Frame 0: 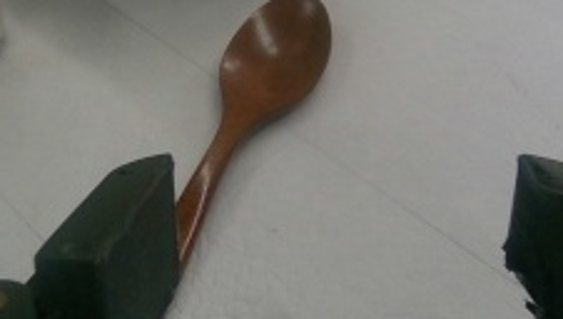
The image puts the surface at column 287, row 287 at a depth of 16.9 centimeters.
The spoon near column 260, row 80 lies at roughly 21.1 centimeters from the camera.
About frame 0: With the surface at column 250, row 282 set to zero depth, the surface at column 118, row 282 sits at -9.6 centimeters.
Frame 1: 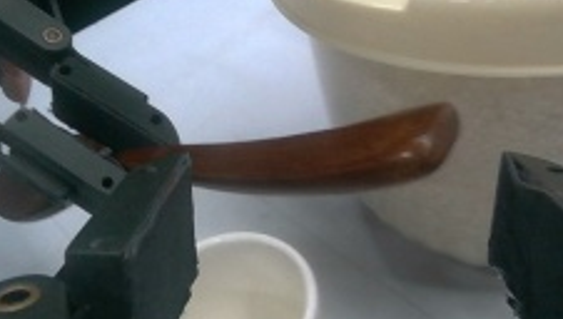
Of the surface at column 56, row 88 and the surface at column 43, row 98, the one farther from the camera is the surface at column 43, row 98.
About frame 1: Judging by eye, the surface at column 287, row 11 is 18.6 centimeters from the camera.
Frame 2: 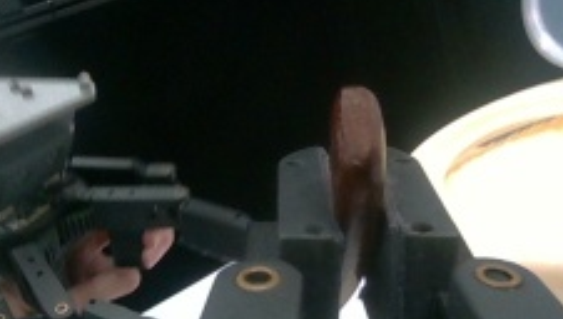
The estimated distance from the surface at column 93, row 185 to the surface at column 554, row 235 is 21.4 centimeters.
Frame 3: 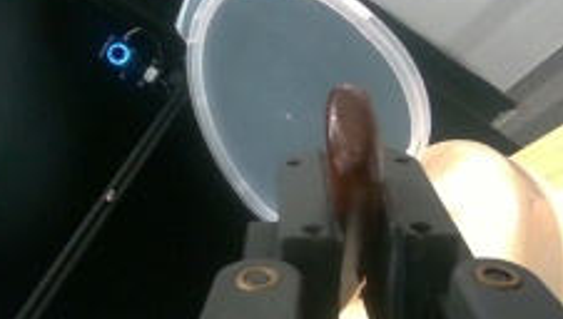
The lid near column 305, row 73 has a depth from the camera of 25.1 centimeters.
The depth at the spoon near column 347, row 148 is 9.2 centimeters.
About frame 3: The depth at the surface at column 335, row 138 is 9.3 centimeters.
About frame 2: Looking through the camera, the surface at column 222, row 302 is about 6.7 centimeters away.
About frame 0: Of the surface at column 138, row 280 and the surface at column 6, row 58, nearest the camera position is the surface at column 138, row 280.
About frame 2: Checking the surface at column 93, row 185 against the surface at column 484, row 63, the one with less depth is the surface at column 93, row 185.
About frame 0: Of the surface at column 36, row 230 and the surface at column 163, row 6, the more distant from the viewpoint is the surface at column 163, row 6.
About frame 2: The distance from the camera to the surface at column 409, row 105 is 154.3 centimeters.
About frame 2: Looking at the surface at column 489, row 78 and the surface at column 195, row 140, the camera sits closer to the surface at column 195, row 140.
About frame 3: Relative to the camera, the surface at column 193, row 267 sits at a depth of 129.6 centimeters.
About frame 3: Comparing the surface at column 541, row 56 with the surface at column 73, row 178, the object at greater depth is the surface at column 541, row 56.
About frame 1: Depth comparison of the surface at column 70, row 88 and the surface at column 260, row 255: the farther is the surface at column 260, row 255.
